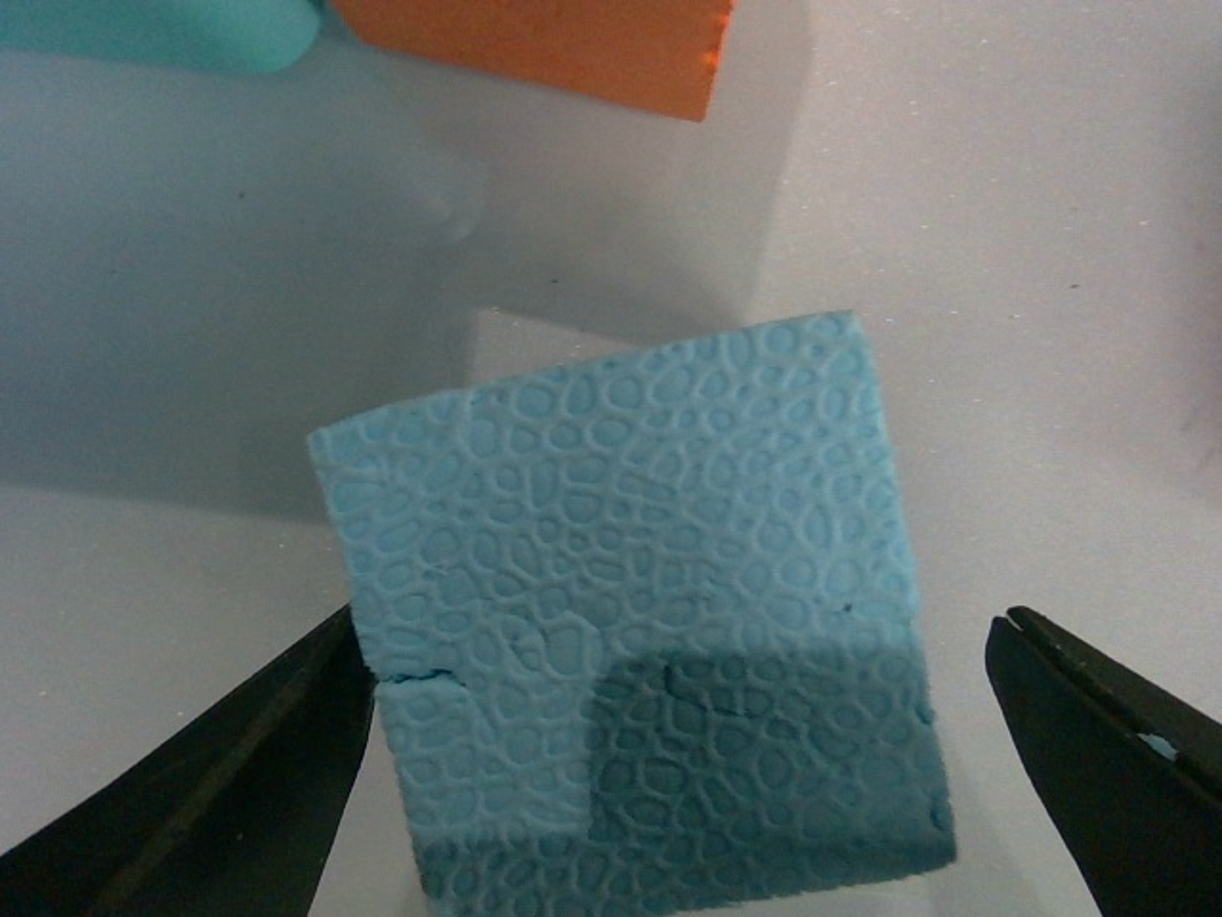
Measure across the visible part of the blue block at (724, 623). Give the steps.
True span ≈ 5.5 cm
Endpoints: (377, 696), (913, 584)
Span in pixels = √((913 − 377)² + (696 − 584)²) = 548 px
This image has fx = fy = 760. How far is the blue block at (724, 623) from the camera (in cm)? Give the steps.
Depth = focal length × true span ÷ span in pixels = 760 × 5.5 ÷ 548 = 7.6 cm
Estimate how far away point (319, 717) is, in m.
0.083
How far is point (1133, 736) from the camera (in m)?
0.076
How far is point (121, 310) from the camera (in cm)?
13.9
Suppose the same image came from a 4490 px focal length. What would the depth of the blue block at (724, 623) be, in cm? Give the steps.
Depth = focal length × true span ÷ span in pixels = 4490 × 5.5 ÷ 548 = 45.1 cm
